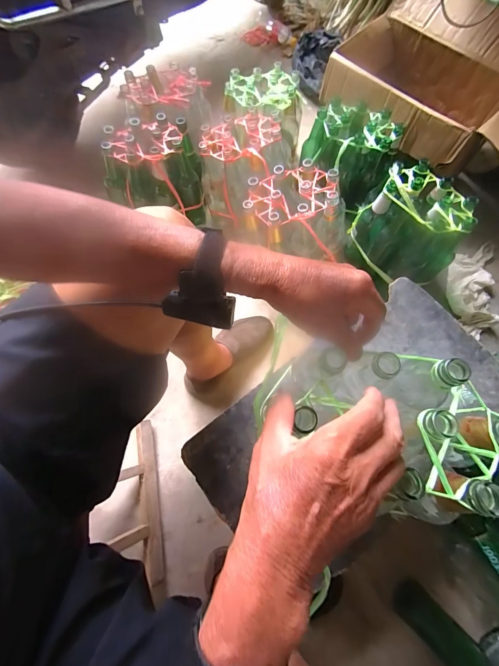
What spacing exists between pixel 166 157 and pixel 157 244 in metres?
0.649

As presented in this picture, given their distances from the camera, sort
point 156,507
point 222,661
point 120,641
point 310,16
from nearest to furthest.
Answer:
point 222,661, point 120,641, point 156,507, point 310,16

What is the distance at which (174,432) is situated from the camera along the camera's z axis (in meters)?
0.765

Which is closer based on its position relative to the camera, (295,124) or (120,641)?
(120,641)

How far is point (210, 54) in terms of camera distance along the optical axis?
1.275 metres

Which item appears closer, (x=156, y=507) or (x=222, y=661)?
(x=222, y=661)

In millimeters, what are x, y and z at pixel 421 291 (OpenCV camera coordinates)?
(363, -93, 610)

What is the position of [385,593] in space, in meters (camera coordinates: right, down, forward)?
(0.276, 0.511, 0.655)

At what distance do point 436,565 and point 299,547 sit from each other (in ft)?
2.118

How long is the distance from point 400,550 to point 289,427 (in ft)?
2.005

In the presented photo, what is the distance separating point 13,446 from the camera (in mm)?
342

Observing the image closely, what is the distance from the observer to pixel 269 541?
216 millimetres

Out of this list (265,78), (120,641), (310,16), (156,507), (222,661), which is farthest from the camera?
(310,16)

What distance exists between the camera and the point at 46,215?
0.213 meters

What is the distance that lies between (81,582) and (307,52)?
163.2cm

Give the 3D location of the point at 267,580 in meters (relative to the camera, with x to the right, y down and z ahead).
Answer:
(0.012, 0.152, 0.209)

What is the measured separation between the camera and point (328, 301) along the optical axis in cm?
26.8

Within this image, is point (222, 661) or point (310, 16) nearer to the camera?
point (222, 661)

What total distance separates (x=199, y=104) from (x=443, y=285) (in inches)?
36.01

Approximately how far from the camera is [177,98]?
0.791m

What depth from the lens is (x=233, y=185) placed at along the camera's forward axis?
78.7 cm

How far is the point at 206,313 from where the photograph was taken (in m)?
0.300

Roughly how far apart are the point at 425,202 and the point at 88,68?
1.086 metres
